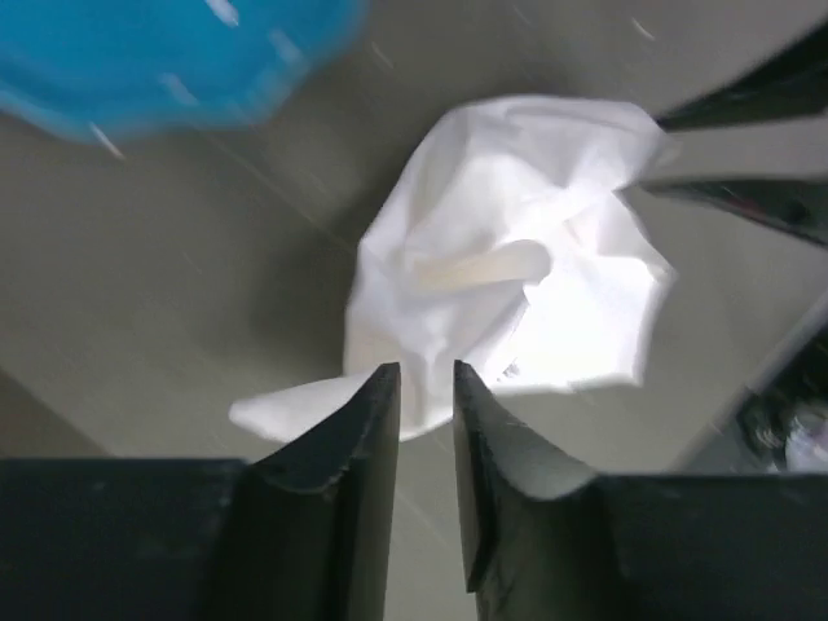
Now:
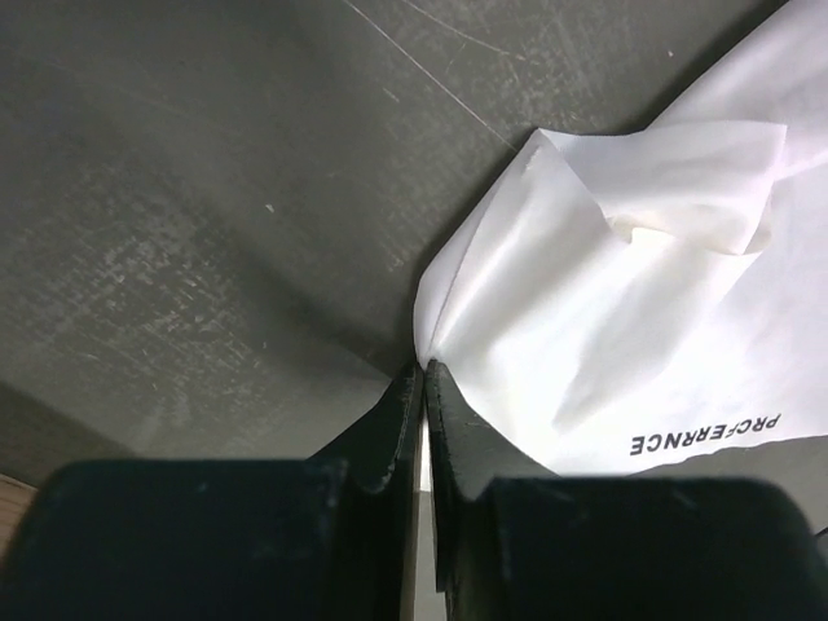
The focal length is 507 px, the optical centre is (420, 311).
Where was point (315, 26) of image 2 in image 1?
[211, 160]
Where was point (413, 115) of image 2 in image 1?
[265, 206]
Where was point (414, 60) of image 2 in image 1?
[265, 178]
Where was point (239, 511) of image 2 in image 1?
on the gripper
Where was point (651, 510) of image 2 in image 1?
on the gripper
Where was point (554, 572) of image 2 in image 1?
on the gripper
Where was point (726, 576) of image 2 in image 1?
on the gripper
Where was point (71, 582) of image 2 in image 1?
on the gripper
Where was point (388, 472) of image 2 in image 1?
on the gripper
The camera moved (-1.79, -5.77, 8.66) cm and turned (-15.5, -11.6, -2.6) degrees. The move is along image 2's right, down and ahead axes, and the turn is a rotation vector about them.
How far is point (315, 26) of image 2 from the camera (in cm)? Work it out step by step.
Same point in image 1: (211, 160)
Lens distortion: small
Without the rotation = (211, 160) rotated by (15.5, 11.6, 2.6) degrees = (316, 1)
Disparity in y = 1 - 26 = -25 px
Pixels from centre = 1 - 311 = -310 px
Depth = (focal length · move down - pixels from centre · move ahead) / disparity = (507 · (-5.77) - (-310) · 8.66) / (-25) = (-2925.39 - (-2684.6)) / (-25) = -240.79 / (-25) = 9.6 cm
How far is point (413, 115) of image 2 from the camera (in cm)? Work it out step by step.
Same point in image 1: (265, 206)
Lens distortion: small
Without the rotation = (265, 206) rotated by (15.5, 11.6, 2.6) degrees = (371, 53)
Disparity in y = 53 - 115 = -62 px
Pixels from centre = 53 - 311 = -258 px
Depth = (focal length · move down - pixels from centre · move ahead) / disparity = (507 · (-5.77) - (-258) · 8.66) / (-62) = (-2925.39 - (-2234.28)) / (-62) = -691.11 / (-62) = 11.1 cm
